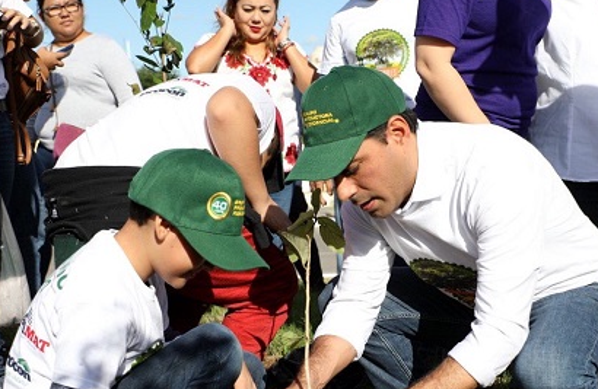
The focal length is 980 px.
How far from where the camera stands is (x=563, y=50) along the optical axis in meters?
4.02

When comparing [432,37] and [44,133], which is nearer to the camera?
[432,37]

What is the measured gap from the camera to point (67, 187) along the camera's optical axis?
139 inches

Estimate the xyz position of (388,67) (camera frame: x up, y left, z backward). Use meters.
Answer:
(0.72, -0.51, -5.58)

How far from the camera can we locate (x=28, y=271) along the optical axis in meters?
5.46

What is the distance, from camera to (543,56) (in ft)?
13.3

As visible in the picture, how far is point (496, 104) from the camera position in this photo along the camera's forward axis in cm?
384

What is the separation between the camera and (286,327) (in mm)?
5772

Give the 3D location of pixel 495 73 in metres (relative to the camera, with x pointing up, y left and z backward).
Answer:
(0.47, -0.76, -3.82)

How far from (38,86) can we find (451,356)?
2360 millimetres

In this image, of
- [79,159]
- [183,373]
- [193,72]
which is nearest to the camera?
[183,373]

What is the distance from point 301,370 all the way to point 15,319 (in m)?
1.56

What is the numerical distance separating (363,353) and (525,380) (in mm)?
714

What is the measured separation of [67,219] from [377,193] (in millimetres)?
1234

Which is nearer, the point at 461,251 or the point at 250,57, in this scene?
the point at 461,251

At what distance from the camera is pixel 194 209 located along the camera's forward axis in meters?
2.76

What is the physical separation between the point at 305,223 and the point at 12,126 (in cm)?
195

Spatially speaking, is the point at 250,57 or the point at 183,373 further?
the point at 250,57

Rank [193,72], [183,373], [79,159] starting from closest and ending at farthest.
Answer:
[183,373]
[79,159]
[193,72]

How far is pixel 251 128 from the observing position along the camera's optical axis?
138 inches

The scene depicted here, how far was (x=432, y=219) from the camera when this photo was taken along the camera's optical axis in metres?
3.17

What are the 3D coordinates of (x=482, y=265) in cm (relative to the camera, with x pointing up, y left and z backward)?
(-22, -56, -300)

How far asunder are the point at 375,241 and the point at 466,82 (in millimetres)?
817
